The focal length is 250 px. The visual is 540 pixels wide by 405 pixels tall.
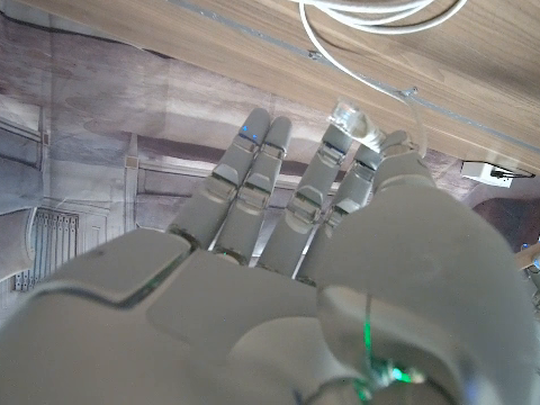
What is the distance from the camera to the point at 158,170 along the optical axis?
598mm

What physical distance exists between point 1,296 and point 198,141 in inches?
21.47

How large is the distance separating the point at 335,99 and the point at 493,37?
326mm

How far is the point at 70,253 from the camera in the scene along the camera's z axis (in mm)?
598

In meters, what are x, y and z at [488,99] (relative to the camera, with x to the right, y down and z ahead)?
(0.322, -0.140, 0.353)

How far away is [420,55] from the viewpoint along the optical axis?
296mm

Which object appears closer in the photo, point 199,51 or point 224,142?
point 199,51

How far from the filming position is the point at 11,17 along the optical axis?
0.528 m

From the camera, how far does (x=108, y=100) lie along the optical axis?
569 millimetres

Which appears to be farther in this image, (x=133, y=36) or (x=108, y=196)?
(x=108, y=196)

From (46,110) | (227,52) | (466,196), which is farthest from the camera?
(466,196)

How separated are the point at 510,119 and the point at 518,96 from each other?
0.328ft

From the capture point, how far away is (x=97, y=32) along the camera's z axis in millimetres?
536

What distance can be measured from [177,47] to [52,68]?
0.280 m

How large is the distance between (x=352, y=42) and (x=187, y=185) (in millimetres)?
452

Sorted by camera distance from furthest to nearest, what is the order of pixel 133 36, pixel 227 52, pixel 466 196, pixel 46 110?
pixel 466 196 → pixel 46 110 → pixel 133 36 → pixel 227 52

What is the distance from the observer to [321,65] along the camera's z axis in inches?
15.66

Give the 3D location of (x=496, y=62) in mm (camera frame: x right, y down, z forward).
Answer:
(250, -143, 266)

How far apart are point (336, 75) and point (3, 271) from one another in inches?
30.98

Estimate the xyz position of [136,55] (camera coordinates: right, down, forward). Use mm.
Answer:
(-283, -289, 563)

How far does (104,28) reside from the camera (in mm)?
507

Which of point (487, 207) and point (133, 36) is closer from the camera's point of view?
point (133, 36)

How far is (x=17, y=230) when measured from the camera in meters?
0.583
